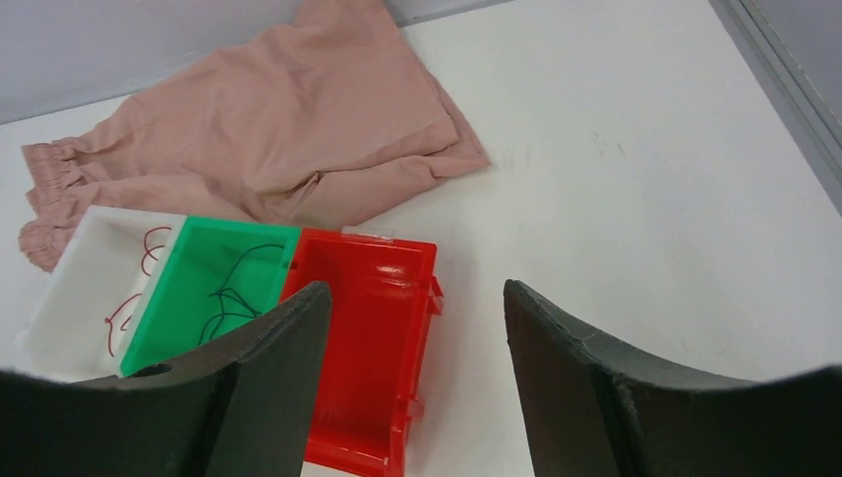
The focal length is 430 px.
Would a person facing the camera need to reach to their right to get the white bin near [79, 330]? yes
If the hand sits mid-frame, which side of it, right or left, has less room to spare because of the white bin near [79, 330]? left
